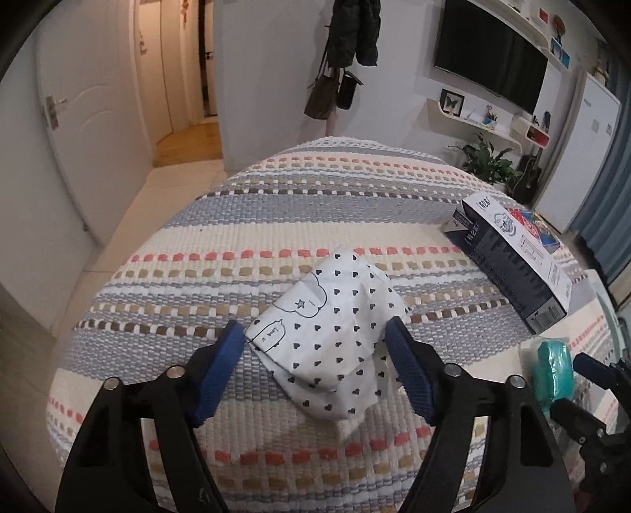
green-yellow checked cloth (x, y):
Not in frame.
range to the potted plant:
129 centimetres.
